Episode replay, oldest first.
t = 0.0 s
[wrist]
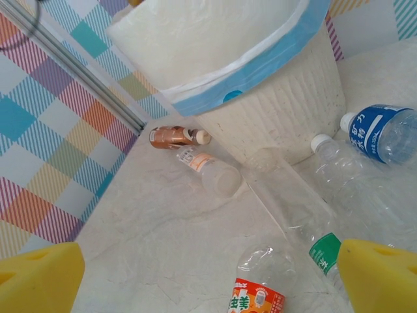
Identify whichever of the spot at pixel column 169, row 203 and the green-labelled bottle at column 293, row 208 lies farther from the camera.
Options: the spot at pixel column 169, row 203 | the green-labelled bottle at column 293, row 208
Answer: the spot at pixel column 169, row 203
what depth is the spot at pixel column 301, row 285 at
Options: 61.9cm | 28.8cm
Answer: 28.8cm
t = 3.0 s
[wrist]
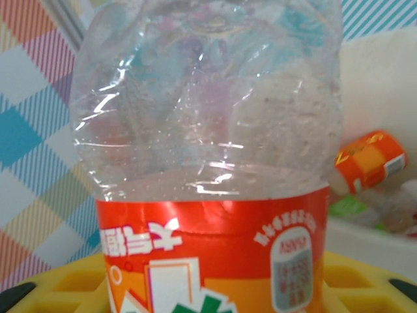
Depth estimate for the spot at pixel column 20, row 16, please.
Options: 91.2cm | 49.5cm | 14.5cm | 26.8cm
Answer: 49.5cm
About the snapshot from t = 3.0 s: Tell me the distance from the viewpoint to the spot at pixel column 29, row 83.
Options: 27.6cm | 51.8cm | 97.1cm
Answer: 51.8cm
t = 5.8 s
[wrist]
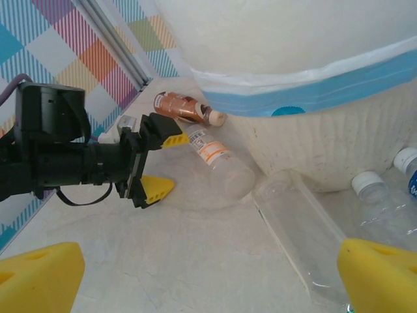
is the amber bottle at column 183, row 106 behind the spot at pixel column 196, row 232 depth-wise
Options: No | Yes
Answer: Yes
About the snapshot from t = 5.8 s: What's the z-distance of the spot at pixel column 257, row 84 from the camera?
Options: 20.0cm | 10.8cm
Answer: 20.0cm
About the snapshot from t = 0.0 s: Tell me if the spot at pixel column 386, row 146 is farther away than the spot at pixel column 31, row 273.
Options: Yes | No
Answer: Yes
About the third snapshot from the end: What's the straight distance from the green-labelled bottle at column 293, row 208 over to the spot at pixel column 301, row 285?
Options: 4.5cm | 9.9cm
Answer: 9.9cm
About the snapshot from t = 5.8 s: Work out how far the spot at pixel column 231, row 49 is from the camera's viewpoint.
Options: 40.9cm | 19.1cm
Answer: 19.1cm
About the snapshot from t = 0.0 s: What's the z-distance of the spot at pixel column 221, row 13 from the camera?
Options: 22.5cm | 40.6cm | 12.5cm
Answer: 22.5cm
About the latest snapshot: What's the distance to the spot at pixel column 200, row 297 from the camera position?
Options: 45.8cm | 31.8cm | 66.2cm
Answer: 31.8cm
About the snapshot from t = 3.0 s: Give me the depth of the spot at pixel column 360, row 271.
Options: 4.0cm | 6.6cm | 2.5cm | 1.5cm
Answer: 6.6cm
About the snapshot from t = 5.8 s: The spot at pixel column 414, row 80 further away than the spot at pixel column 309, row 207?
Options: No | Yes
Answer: No
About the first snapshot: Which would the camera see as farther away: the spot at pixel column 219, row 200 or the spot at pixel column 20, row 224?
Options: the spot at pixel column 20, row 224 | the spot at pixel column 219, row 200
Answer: the spot at pixel column 20, row 224
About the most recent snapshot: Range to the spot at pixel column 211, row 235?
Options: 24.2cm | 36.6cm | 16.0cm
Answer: 36.6cm
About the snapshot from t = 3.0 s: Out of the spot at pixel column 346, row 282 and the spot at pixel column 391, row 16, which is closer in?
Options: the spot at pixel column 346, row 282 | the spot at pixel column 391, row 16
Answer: the spot at pixel column 346, row 282
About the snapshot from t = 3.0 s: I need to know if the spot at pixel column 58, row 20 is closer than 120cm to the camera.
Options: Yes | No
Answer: Yes
